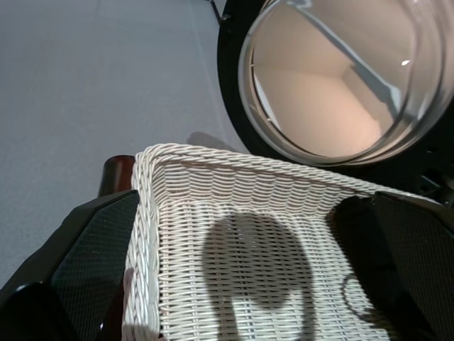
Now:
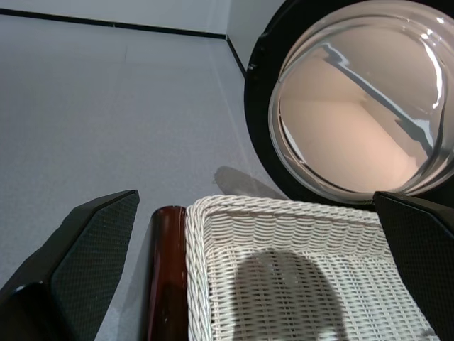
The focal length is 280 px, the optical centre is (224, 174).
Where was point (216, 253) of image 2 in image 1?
[170, 206]
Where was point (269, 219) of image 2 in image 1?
[227, 172]
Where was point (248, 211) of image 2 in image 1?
[204, 162]
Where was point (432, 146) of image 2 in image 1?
[397, 109]
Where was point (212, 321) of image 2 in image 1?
[160, 271]
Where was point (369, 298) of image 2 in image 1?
[323, 256]
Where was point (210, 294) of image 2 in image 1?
[160, 245]
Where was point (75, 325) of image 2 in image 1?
on the gripper
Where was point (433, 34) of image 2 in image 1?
out of view
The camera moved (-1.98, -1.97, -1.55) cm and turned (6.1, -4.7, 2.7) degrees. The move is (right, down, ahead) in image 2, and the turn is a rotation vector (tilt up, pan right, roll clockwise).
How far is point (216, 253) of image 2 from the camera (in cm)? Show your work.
Same point in image 1: (170, 206)
Lens distortion: small
Corrected for the turn = (170, 206) rotated by (-6.1, 4.7, -2.7) degrees = (195, 238)
Shift in x = 195 − 216 = -21 px
Pixels from centre = 195 − 224 = -29 px
Depth = (focal length × move right − pixels from centre × move ahead) ÷ shift = (280 × (-1.98) − (-29) × (-1.55)) ÷ (-21) = (-554.4 − 44.95) ÷ (-21) = -599.35 ÷ (-21) = 28.5 cm
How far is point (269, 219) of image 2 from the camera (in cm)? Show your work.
Same point in image 1: (227, 172)
Lens distortion: small
Corrected for the turn = (227, 172) rotated by (-6.1, 4.7, -2.7) degrees = (251, 201)
Shift in x = 251 − 269 = -18 px
Pixels from centre = 251 − 224 = 27 px
Depth = (focal length × move right − pixels from centre × move ahead) ÷ shift = (280 × (-1.98) − 27 × (-1.55)) ÷ (-18) = (-554.4 − (-41.85)) ÷ (-18) = -512.55 ÷ (-18) = 28.5 cm
